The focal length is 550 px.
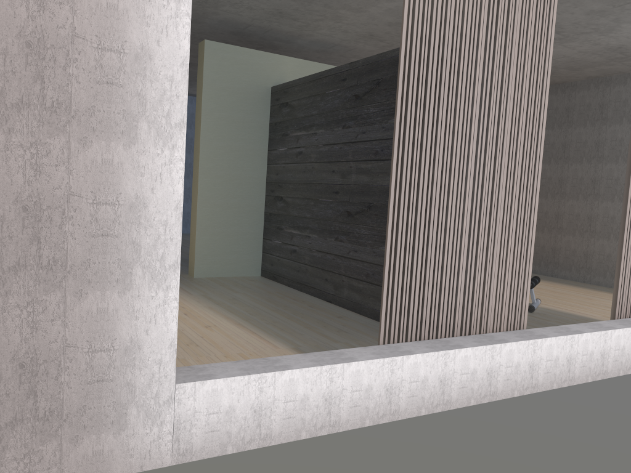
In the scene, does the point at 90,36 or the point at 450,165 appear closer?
the point at 90,36

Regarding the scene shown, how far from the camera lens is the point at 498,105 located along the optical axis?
3039 mm

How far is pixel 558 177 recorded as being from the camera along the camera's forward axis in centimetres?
781

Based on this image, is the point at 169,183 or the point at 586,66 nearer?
the point at 169,183

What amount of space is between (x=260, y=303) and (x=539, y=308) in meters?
2.74

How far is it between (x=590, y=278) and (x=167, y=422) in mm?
6845

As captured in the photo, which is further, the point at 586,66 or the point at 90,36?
the point at 586,66

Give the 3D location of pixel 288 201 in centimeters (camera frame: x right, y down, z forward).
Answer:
(-29, -37, 574)

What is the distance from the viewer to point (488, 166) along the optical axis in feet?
9.86

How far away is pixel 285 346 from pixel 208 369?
1.35 m

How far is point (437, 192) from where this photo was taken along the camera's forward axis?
2839 mm

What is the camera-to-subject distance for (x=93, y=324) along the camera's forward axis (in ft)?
6.03

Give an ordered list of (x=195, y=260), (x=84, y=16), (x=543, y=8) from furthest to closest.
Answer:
(x=195, y=260) > (x=543, y=8) > (x=84, y=16)

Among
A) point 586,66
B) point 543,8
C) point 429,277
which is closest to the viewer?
point 429,277

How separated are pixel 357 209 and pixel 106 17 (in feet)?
10.2

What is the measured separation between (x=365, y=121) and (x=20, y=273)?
10.9 ft

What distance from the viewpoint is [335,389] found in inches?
93.6

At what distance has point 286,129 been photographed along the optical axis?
5787 millimetres

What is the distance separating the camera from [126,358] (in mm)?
1903

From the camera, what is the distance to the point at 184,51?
6.23ft

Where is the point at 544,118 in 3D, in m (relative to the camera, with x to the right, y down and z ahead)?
(1.34, -0.69, 3.20)

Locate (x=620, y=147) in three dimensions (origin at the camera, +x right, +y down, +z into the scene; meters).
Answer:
(3.93, -1.15, 7.04)

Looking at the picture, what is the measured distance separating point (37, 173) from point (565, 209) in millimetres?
7433
